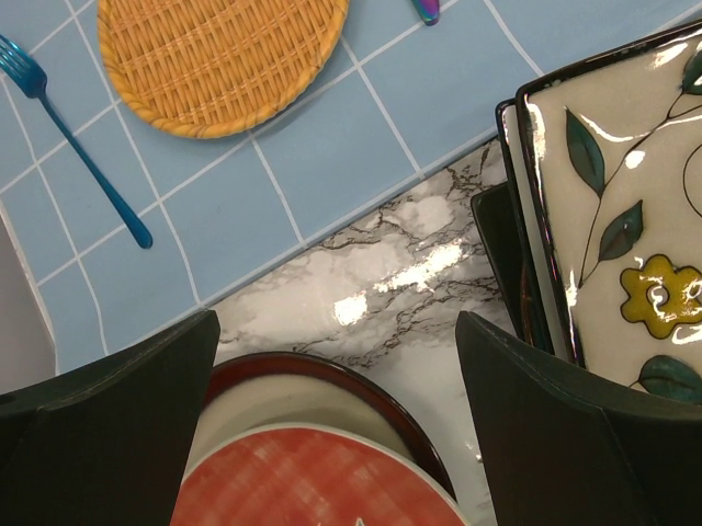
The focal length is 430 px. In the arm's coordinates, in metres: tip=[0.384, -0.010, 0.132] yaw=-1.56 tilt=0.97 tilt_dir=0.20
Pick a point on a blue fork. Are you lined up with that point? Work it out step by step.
Blue fork: pixel (18, 65)
Spot straight below the gripper: (395, 312)
Error right in the image ≈ -0.284 m
Error up in the image ≈ 0.187 m
Image right, in the arm's axes = (cos(yaw), sin(yaw)) = (cos(-1.56), sin(-1.56)) = (0.011, -1.000)
Image up, in the arm's axes = (-sin(yaw), cos(yaw)) = (1.000, 0.011)
Move = error right · image right + error up · image up = -0.284 · (0.011, -1.000) + 0.187 · (1.000, 0.011) = (0.184, 0.286) m
Target = tip + move = (0.384, -0.010) + (0.184, 0.286) = (0.568, 0.276) m
Length of the move = √(0.184² + 0.286²) = 0.340 m
Lined up (within 0.02 m)? 0.340 ≥ 0.02, so no
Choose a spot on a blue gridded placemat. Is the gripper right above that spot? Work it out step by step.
Blue gridded placemat: pixel (403, 99)
Spot straight below the gripper: (395, 312)
Error right in the image ≈ 0.008 m
Error up in the image ≈ 0.128 m
Image right, in the arm's axes = (cos(yaw), sin(yaw)) = (cos(-1.56), sin(-1.56)) = (0.011, -1.000)
Image up, in the arm's axes = (-sin(yaw), cos(yaw)) = (1.000, 0.011)
Move = error right · image right + error up · image up = 0.008 · (0.011, -1.000) + 0.128 · (1.000, 0.011) = (0.128, -0.007) m
Target = tip + move = (0.384, -0.010) + (0.128, -0.007) = (0.512, -0.017) m
Length of the move = √(0.128² + (-0.007)²) = 0.128 m
Lined up (within 0.02 m)? 0.128 ≥ 0.02, so no
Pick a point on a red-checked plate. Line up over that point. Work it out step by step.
Red-checked plate: pixel (291, 473)
Spot straight below the gripper: (395, 312)
Error right in the image ≈ -0.056 m
Error up in the image ≈ -0.092 m
Image right, in the arm's axes = (cos(yaw), sin(yaw)) = (cos(-1.56), sin(-1.56)) = (0.011, -1.000)
Image up, in the arm's axes = (-sin(yaw), cos(yaw)) = (1.000, 0.011)
Move = error right · image right + error up · image up = -0.056 · (0.011, -1.000) + (-0.092) · (1.000, 0.011) = (-0.093, 0.055) m
Target = tip + move = (0.384, -0.010) + (-0.093, 0.055) = (0.291, 0.045) m
Length of the move = √((-0.093)² + 0.055²) = 0.108 m
Lined up before the move (within 0.02 m)? 0.108 ≥ 0.02, so no
